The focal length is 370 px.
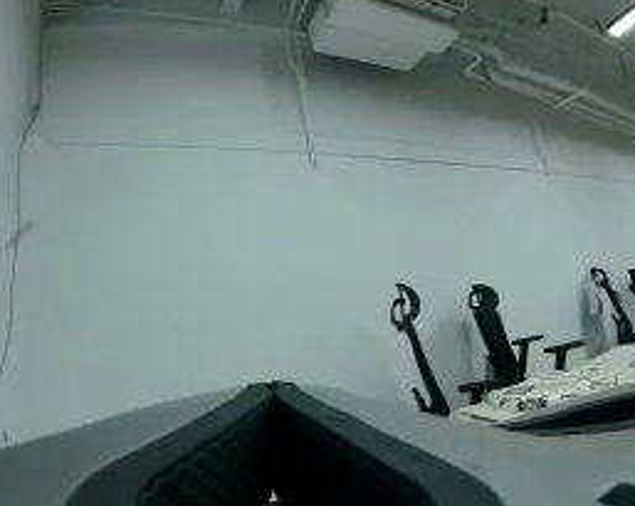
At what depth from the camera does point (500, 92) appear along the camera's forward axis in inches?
127.52

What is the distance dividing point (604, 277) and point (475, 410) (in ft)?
9.301

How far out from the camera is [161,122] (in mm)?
1910

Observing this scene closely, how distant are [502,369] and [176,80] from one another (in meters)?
2.542

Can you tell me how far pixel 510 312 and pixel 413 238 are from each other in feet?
3.285

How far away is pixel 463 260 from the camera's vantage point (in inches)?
102.28

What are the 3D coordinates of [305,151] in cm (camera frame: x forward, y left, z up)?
(225.3, 6.8, 62.5)

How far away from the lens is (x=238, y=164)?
205.8cm

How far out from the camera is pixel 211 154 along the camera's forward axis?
2.000 meters

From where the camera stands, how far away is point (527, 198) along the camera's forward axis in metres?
3.054

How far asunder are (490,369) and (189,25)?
9.748 feet

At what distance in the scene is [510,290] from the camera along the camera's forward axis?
2742 mm

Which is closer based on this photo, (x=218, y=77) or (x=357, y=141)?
(x=218, y=77)

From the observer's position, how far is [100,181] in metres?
1.721

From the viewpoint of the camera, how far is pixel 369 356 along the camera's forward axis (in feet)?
7.089

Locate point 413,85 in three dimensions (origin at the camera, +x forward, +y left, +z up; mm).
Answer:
(2767, -789, 1305)

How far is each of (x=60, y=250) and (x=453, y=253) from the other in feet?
7.913

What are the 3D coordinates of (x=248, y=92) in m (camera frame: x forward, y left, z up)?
(2.167, 0.417, 1.005)

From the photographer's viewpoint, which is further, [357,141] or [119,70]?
[357,141]

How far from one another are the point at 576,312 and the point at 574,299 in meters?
0.111
